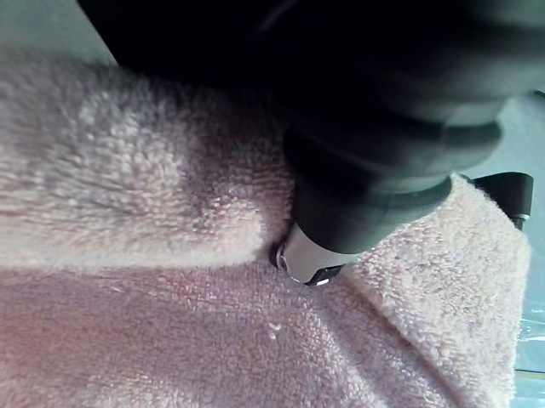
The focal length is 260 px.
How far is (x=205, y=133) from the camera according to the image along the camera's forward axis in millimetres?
82

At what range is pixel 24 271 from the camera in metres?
0.093

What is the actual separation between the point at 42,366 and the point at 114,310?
0.101ft

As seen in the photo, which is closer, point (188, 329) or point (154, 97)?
point (154, 97)

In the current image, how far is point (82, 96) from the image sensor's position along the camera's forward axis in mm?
68

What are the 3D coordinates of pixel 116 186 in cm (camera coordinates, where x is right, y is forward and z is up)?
(-4.9, 7.7, 0.8)

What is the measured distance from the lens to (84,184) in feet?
0.246

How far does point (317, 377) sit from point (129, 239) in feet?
0.284

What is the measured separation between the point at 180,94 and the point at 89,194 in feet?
0.132

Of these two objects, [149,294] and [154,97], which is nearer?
[154,97]

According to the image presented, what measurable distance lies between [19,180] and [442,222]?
13.3cm

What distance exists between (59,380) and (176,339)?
0.144ft

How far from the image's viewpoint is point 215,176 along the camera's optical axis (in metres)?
0.083

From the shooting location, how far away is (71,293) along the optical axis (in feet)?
0.319

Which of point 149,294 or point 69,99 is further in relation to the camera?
point 149,294

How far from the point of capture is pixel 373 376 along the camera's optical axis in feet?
0.321

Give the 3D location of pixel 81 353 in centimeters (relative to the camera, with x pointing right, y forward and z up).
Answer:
(-7.4, 9.6, -5.3)

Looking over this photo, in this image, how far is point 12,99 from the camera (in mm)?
64

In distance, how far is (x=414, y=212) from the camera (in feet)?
0.237

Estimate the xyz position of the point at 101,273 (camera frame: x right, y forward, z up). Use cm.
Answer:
(-6.8, 9.9, -2.4)

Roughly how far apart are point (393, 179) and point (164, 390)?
0.111 m
